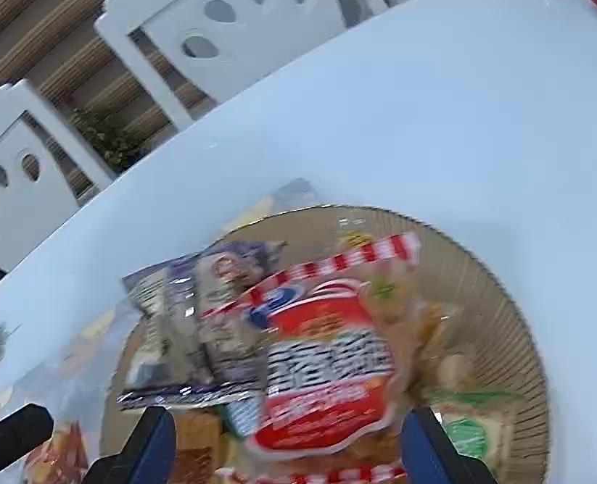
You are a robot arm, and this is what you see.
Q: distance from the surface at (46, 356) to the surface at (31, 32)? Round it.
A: Roughly 142 centimeters.
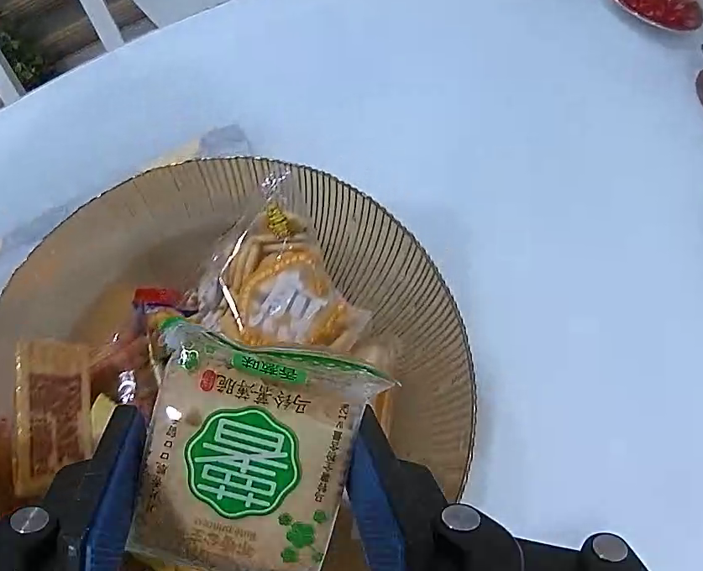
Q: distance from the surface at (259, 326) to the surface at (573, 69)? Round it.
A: Roughly 35 centimeters.
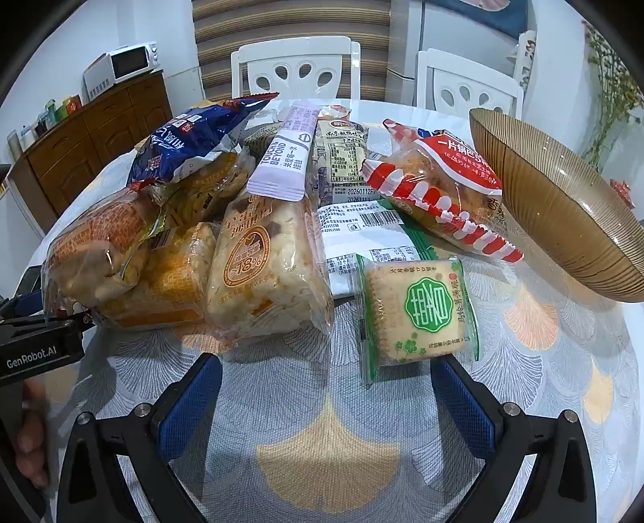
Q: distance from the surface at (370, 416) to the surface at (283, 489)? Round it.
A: Roughly 5 centimeters.
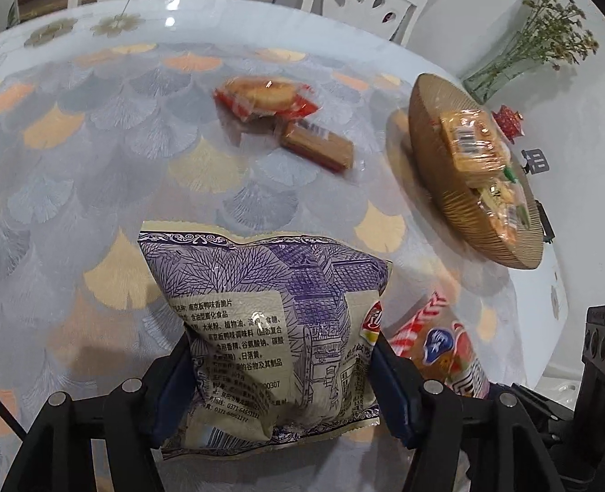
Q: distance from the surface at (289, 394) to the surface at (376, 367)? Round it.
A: Roughly 4 centimeters.
